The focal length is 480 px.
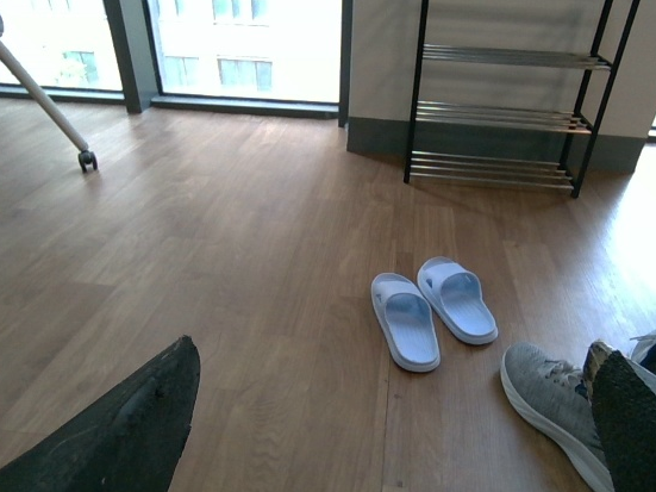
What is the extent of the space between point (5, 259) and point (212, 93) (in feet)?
3.940

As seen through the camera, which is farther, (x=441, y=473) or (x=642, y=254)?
(x=642, y=254)

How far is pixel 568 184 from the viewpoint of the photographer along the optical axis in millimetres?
1319

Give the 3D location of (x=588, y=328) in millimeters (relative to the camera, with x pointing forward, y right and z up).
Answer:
(822, 464, -146)

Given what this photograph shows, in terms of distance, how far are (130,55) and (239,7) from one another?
18.00 inches

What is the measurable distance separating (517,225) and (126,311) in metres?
0.880

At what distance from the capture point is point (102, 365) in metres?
0.766

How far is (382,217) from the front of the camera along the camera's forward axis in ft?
3.865

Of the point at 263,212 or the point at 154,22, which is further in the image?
the point at 154,22

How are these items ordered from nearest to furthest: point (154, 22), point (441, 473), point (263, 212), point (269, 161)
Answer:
point (441, 473) → point (263, 212) → point (269, 161) → point (154, 22)

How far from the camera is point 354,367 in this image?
75.5cm

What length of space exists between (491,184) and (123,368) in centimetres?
104.1

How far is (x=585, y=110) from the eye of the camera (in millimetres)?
1322

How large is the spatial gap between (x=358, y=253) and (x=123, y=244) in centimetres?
53.8

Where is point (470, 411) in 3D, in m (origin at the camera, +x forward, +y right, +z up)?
(0.675, 0.207, -0.240)

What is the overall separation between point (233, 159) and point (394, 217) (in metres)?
0.619

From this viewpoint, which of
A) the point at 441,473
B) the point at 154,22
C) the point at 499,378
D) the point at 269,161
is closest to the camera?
the point at 441,473

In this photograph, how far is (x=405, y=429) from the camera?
0.652 meters

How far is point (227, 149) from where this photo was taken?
1.604m

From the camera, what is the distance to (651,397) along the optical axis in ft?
0.254

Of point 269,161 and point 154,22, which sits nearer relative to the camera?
point 269,161

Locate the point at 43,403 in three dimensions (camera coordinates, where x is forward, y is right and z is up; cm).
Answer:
(70.2, -41.7, -23.1)

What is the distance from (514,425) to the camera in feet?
2.141
